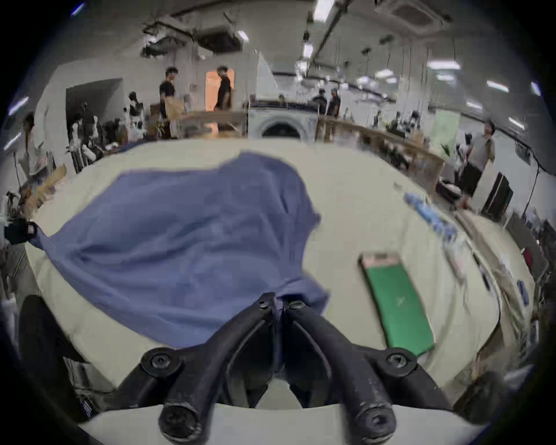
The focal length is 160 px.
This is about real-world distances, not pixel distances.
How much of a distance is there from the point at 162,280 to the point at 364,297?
234 mm

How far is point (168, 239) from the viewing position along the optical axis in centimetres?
18.1

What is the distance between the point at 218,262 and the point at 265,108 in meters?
1.388

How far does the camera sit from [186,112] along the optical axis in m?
1.256

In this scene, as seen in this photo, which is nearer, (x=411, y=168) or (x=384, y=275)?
(x=384, y=275)

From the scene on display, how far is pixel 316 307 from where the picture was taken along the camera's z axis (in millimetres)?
140

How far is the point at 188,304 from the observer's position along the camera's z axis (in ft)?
0.442

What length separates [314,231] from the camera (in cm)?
25.1

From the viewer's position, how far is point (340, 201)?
13.03 inches

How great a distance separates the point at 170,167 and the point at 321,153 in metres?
0.581

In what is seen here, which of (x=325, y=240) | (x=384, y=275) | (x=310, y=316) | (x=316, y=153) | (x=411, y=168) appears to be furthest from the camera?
(x=411, y=168)

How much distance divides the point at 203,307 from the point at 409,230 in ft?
1.235

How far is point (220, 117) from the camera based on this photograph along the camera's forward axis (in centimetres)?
129.6

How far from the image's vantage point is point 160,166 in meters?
0.460

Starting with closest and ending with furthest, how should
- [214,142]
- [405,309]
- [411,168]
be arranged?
[405,309]
[214,142]
[411,168]

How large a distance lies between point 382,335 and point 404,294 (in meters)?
0.067

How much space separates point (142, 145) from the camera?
858 mm

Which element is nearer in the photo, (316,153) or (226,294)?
(226,294)

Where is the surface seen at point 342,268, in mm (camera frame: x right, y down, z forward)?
(84, 60, 200)

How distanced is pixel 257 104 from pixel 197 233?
1.365 metres

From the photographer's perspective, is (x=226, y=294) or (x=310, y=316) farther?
(x=226, y=294)

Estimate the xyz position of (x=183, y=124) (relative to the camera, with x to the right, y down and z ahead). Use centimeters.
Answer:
(-100.1, -103.9, 135.3)

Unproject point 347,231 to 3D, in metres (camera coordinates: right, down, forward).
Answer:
(0.115, 0.014, 0.258)
